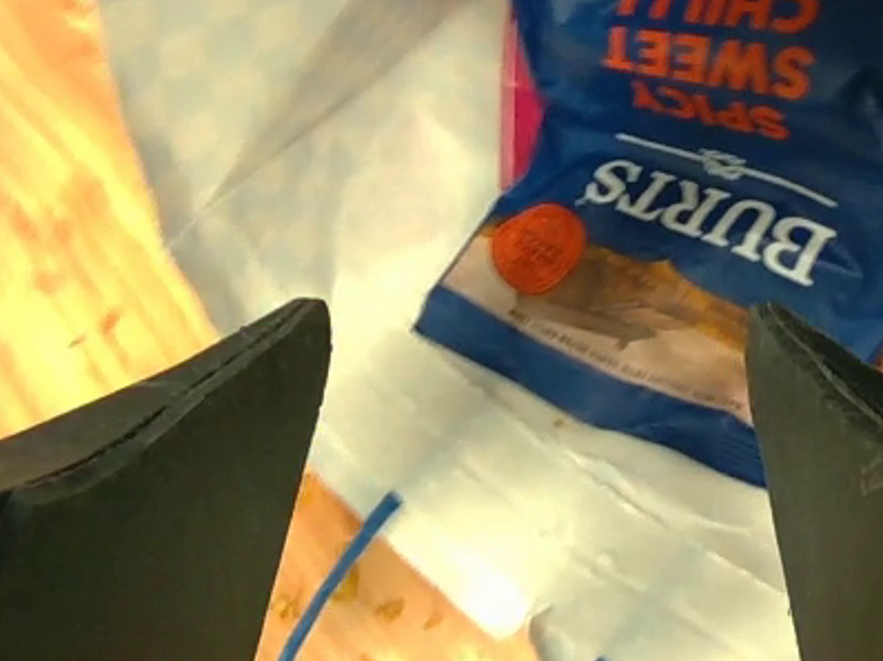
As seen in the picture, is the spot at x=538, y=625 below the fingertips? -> Yes
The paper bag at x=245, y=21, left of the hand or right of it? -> Left
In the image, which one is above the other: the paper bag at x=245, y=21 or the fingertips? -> The paper bag at x=245, y=21
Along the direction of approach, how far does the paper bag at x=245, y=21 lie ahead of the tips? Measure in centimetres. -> ~7.8 centimetres
